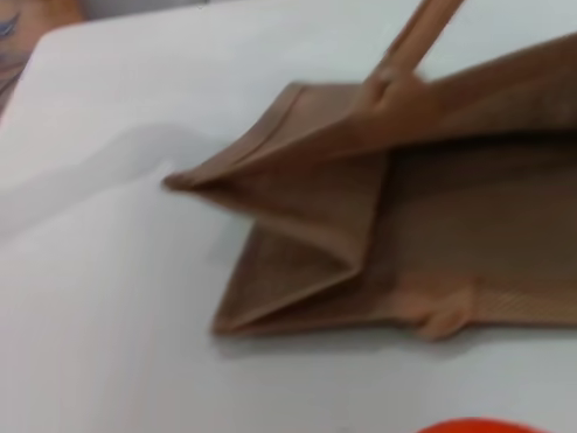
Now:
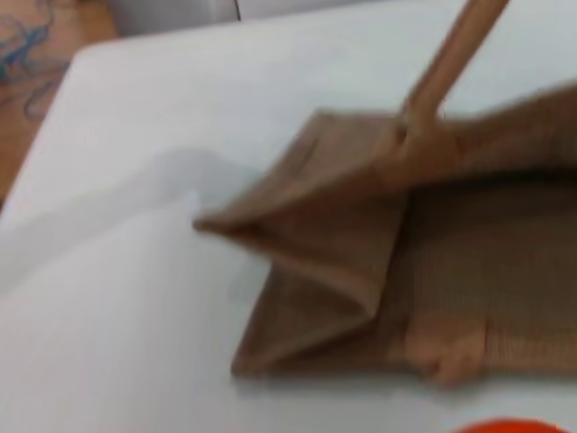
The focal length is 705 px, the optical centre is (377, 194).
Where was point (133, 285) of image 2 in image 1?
[106, 254]
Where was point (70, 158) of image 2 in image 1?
[36, 135]
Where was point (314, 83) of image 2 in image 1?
[287, 58]
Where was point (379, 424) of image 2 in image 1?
[367, 377]
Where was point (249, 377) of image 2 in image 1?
[230, 337]
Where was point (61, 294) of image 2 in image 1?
[29, 266]
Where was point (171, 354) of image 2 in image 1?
[147, 319]
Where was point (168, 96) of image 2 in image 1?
[137, 74]
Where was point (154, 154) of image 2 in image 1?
[124, 129]
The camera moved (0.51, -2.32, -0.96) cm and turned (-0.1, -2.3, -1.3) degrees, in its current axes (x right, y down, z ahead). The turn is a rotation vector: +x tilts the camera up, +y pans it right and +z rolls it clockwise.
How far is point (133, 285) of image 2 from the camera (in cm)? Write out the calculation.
Match in image 1: (106, 254)
Lens distortion: small
Without the rotation = (106, 254) rotated by (0.1, 2.3, 1.3) degrees = (137, 246)
Parallax in y = 246 - 285 = -39 px
Pixels from centre = 246 - 194 = 52 px
Depth = (focal length * move down - pixels from centre * move ahead) / parallax = (705 * (-2.32) - 52 * (-0.96)) / (-39) = (-1635.6 - (-49.92)) / (-39) = -1585.68 / (-39) = 40.7 cm
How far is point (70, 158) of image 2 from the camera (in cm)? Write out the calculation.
Match in image 1: (36, 135)
Lens distortion: small
Without the rotation = (36, 135) rotated by (0.1, 2.3, 1.3) degrees = (72, 128)
Parallax in y = 128 - 158 = -30 px
Pixels from centre = 128 - 194 = -66 px
Depth = (focal length * move down - pixels from centre * move ahead) / parallax = (705 * (-2.32) - (-66) * (-0.96)) / (-30) = (-1635.6 - 63.36) / (-30) = -1698.96 / (-30) = 56.6 cm
